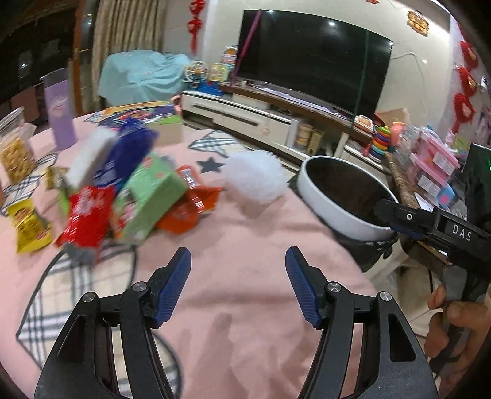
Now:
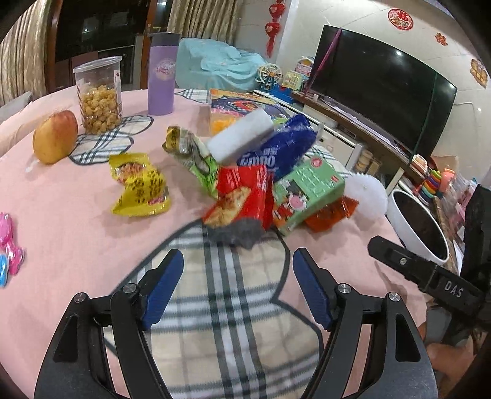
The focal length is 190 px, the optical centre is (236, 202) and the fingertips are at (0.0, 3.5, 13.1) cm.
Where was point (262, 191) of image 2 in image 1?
[81, 212]
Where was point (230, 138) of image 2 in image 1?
[80, 164]
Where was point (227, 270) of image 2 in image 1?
[83, 287]
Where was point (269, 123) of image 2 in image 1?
[104, 138]
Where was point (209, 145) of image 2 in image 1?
[68, 176]
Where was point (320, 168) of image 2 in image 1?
[152, 167]
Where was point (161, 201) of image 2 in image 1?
[45, 235]
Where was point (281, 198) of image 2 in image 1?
[121, 209]
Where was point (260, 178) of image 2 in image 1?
[82, 199]
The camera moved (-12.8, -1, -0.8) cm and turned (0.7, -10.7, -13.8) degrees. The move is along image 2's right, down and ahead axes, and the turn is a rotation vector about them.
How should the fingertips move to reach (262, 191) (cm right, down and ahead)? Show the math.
Same point in image 1: (81, 212)
Lens distortion: too large to triangulate
Depth by eye ≈ 14.7 cm
Right of the camera = (x - centre x) * depth / focal length = (262 - 236) * 14.7 / 190 = 2.0 cm
Down from the camera = (y - centre y) * depth / focal length = (191 - 202) * 14.7 / 190 = -0.9 cm
Offset = (right, down, depth) - fingertips = (2.0, -0.9, 14.7) - (0.0, 3.5, 13.1) = (2.0, -4.4, 1.6) cm
Between the fingers? no
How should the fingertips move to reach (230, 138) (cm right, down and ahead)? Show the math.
Same point in image 1: (80, 164)
Lens distortion: too large to triangulate
Depth by eye ≈ 20.3 cm
Right of the camera ≈ -0.6 cm
Down from the camera ≈ -7.1 cm
Offset = (right, down, depth) - fingertips = (-0.6, -7.1, 20.3) - (0.0, 3.5, 13.1) = (-0.6, -10.6, 7.2) cm
Between the fingers? no
